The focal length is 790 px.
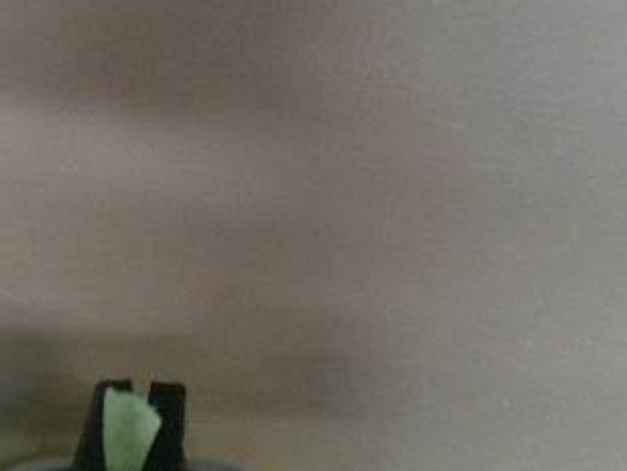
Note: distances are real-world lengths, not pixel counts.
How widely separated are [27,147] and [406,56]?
8.3 centimetres

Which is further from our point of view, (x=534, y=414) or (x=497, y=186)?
(x=534, y=414)

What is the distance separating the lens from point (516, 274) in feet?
0.627

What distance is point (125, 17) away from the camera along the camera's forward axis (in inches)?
6.06

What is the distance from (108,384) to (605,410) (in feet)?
0.400

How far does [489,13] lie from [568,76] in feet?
0.075

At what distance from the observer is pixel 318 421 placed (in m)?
0.199

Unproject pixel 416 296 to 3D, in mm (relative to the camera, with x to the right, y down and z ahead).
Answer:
(23, 14, 190)

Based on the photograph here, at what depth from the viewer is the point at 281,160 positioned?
0.171 m

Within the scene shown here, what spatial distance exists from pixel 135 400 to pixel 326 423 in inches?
2.60

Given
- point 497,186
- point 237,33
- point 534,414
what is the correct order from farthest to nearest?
point 534,414 > point 497,186 > point 237,33

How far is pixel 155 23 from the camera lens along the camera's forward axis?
155 mm

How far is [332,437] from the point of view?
20.2 centimetres

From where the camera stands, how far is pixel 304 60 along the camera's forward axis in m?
0.163

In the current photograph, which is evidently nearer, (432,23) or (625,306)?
(432,23)

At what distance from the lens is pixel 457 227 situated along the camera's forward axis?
7.25 inches

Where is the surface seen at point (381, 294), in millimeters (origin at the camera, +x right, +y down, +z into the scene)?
(15, 13, 188)

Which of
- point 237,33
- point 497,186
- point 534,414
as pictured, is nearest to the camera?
point 237,33

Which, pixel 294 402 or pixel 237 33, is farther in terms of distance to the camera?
pixel 294 402

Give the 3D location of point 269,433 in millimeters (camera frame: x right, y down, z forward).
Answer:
(-11, 48, 199)

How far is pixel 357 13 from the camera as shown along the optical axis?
0.529 feet

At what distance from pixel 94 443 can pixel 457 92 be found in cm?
10.1

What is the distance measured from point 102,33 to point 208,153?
0.034 meters
